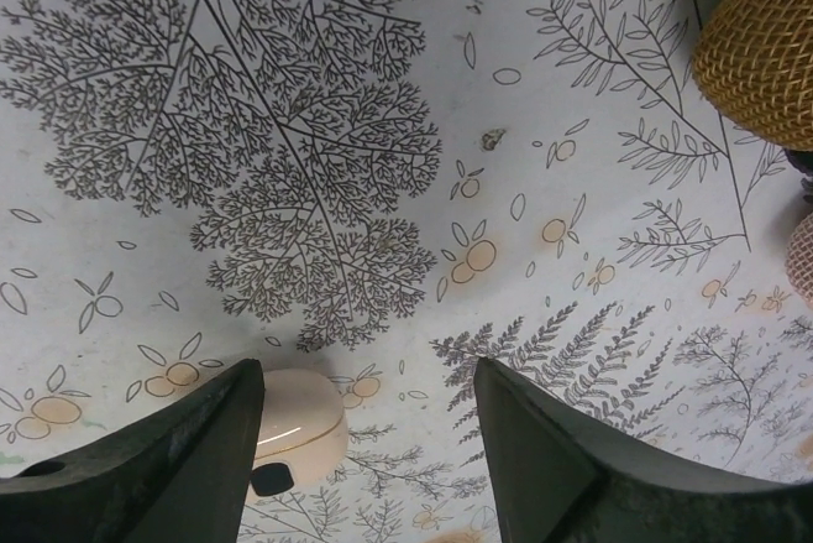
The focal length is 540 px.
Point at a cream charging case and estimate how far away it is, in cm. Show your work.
Position in the image: (302, 442)
Edge pixels: (294, 488), (311, 372)
Span in the image = √((311 - 294)² + (488 - 372)²) = 117 px
Physical span ≈ 3.4 cm
Depth = focal length · physical span / span in the image = 540 · 3.4 / 117 = 15.7 cm
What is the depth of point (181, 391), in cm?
16.2
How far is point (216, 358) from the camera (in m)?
0.158
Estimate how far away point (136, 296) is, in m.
0.137
